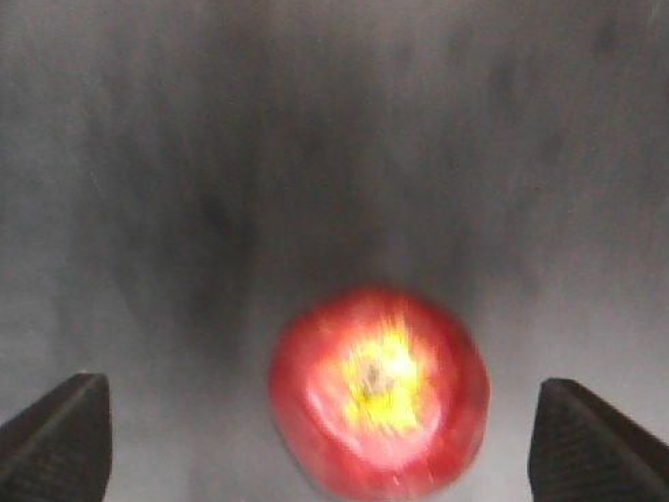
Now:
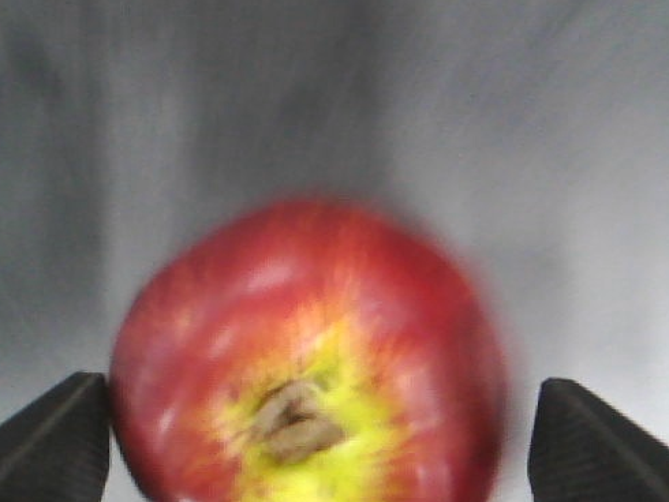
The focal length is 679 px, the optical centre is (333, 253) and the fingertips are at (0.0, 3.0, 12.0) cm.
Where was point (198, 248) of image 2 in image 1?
[323, 305]
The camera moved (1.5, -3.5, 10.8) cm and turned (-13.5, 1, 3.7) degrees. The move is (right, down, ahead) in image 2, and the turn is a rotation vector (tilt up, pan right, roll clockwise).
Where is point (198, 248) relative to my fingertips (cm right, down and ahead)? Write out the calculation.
Same point in image 1: (323, 305)
Lens distortion: small
With the camera's turn undone = (323, 305) rotated by (13.5, -1, -3.7) degrees = (309, 145)
Shift in x = 309 - 198 = 111 px
Pixels from centre = 309 - 333 = -24 px
Depth = (focal length * move right - pixels from centre * move ahead) / shift = (679 * 1.5 - (-24) * 10.8) / 111 = (1018.5 - (-259.2)) / 111 = 1277.7 / 111 = 11.5 cm
Right of the camera = (x - centre x) * depth / focal length = (198 - 333) * 11.5 / 679 = -2.3 cm
Down from the camera = (y - centre y) * depth / focal length = (248 - 253) * 11.5 / 679 = -0.1 cm
Offset = (right, down, depth) - fingertips = (-2.3, -0.1, 11.5) - (0.0, 3.0, 12.0) = (-2.3, -3.1, -0.5) cm
Between the fingers? no
